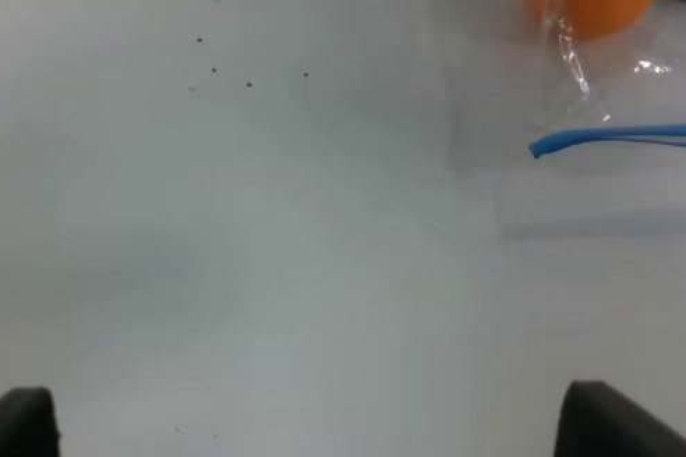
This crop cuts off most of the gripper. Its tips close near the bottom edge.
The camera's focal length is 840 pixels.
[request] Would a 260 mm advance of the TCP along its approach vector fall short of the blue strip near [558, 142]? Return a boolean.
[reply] True
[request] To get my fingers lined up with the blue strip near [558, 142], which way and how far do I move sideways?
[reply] With respect to the gripper tips, the lateral displacement of the blue strip near [558, 142] is 15.6 cm right.
